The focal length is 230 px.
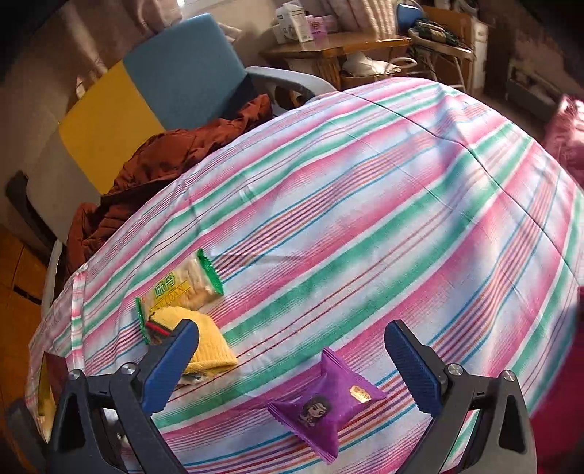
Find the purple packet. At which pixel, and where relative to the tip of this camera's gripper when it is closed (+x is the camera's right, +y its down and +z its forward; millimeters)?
(325, 401), offset (19, 50, -18)

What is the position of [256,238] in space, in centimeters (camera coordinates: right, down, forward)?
(-3.5, -1.7, 22.5)

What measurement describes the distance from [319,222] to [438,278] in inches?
4.72

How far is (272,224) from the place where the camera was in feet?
0.74

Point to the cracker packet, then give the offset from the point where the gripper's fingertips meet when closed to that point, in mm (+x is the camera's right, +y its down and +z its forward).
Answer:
(183, 288), offset (-107, -4, 72)

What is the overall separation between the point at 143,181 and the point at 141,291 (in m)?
0.29

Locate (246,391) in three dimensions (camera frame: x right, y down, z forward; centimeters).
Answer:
(-3.6, 11.1, 15.6)

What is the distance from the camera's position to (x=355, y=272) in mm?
180

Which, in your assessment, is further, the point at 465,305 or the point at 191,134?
the point at 191,134

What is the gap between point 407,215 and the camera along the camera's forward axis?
189 mm

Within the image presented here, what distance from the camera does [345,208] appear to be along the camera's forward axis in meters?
0.21

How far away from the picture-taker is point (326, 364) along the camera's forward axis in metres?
0.14

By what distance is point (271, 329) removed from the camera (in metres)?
0.18

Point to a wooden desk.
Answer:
(329, 47)

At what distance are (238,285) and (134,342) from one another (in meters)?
0.16

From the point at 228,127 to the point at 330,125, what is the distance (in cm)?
25.0

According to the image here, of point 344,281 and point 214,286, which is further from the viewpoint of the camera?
point 214,286

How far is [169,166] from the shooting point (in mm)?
404

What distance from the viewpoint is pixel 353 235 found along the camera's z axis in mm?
196

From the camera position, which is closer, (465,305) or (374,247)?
(465,305)
